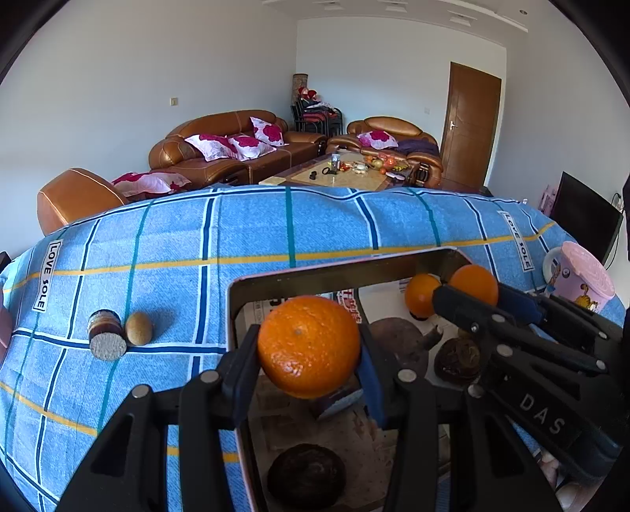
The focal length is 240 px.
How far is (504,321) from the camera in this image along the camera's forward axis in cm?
7.4

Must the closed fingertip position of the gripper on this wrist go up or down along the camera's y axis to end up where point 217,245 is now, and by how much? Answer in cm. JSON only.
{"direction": "up", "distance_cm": 5.6}

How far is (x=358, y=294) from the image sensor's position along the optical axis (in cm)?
19.6

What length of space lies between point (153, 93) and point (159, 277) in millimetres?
2521

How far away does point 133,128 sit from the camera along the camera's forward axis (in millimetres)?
1487

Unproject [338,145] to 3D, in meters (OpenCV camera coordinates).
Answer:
(0.402, -1.646, 2.894)

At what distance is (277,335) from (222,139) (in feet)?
7.556

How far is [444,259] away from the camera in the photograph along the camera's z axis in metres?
0.202

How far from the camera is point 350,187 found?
4.404 ft

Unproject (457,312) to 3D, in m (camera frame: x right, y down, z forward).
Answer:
(0.077, 0.022, 0.105)

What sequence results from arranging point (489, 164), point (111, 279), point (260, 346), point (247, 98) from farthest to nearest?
point (489, 164), point (247, 98), point (111, 279), point (260, 346)

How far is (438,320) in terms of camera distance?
0.185m

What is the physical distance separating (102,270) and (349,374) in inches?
9.73

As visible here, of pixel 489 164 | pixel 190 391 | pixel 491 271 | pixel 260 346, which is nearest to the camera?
pixel 190 391

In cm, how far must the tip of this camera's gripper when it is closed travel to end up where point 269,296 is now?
5.6

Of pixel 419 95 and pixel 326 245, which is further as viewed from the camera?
pixel 419 95

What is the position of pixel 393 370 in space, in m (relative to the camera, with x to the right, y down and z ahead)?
(0.031, 0.037, 0.078)

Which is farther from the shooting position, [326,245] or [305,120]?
[305,120]

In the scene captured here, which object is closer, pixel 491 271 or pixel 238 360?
pixel 238 360

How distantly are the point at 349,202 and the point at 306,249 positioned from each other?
0.247 ft

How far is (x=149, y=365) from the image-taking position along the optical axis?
5.58 inches

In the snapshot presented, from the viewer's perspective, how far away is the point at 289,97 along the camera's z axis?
3.340m

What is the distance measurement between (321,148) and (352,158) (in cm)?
130.5

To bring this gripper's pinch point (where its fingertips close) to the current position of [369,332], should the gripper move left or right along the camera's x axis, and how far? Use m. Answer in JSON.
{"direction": "right", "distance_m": 0.027}

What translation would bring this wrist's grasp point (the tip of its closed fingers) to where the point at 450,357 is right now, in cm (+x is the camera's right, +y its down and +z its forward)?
(9.7, 2.6, 0.5)

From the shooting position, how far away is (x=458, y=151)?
304.6cm

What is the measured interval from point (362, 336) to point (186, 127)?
2581mm
